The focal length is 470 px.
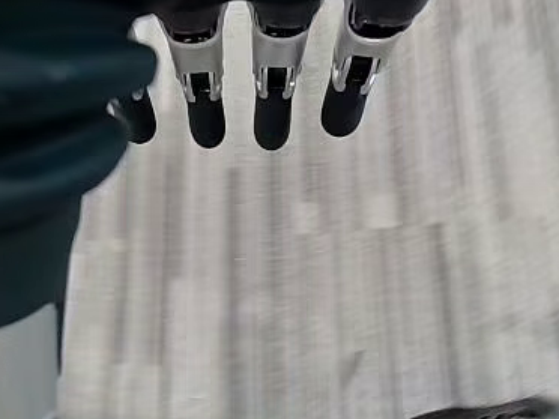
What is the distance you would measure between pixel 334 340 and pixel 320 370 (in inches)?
1.62

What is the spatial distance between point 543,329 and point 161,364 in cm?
47.4

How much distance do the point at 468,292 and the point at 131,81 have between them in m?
0.58

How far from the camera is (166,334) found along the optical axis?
647 millimetres

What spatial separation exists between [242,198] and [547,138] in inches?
14.94

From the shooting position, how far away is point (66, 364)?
0.68 m

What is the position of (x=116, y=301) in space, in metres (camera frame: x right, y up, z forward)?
(-0.244, -0.136, 0.681)

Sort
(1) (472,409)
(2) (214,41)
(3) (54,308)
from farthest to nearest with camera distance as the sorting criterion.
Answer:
1. (1) (472,409)
2. (2) (214,41)
3. (3) (54,308)

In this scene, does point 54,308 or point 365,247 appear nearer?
point 54,308

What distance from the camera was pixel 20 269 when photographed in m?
0.05

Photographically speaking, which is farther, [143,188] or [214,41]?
[143,188]

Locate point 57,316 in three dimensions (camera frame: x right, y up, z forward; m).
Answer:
(-0.031, -0.015, 0.063)

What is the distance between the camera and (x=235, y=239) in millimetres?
652

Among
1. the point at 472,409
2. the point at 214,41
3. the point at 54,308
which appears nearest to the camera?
the point at 54,308

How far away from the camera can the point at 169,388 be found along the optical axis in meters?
0.63

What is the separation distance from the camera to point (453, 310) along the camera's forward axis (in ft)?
1.89

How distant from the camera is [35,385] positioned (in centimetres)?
6.3

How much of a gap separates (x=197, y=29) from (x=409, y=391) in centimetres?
53.4

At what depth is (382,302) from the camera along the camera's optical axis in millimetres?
592

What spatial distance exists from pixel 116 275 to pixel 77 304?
0.08 metres

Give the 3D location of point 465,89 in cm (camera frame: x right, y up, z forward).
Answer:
(23.3, 15.0, 64.5)

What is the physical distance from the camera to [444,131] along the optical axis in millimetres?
636
